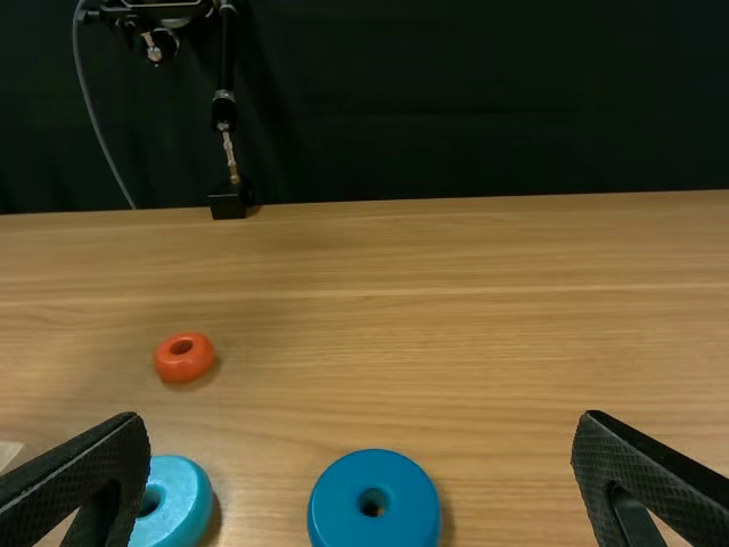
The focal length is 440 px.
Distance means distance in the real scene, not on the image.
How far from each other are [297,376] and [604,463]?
26.7cm

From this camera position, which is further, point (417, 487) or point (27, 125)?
point (27, 125)

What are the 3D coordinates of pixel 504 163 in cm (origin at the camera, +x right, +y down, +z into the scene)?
(22.4, -17.1, 67.3)

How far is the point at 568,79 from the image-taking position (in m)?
0.60

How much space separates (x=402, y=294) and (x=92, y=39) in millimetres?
596

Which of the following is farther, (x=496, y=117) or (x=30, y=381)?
(x=496, y=117)

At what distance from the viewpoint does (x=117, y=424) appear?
0.09 m

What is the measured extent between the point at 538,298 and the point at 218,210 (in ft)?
1.36

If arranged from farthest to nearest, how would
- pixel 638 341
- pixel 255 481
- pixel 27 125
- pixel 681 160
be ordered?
pixel 27 125 → pixel 681 160 → pixel 638 341 → pixel 255 481

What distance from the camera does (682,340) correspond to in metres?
0.34

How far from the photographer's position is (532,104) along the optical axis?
625 mm

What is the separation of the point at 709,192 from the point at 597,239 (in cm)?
23.5

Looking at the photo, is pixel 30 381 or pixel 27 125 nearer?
pixel 30 381

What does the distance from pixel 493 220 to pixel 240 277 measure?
0.30 m

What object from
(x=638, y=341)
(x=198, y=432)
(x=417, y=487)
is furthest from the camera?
(x=638, y=341)

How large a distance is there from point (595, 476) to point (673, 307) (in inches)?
14.30

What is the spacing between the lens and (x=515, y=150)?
26.01 inches

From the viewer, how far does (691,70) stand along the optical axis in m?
0.58

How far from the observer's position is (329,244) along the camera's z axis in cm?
51.2

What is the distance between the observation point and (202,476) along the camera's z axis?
24.1cm

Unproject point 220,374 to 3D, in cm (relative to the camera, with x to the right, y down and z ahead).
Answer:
(-10.5, 7.6, 33.8)

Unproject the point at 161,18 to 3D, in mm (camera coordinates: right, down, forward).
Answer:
(-205, -269, 458)

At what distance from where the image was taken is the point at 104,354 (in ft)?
1.20
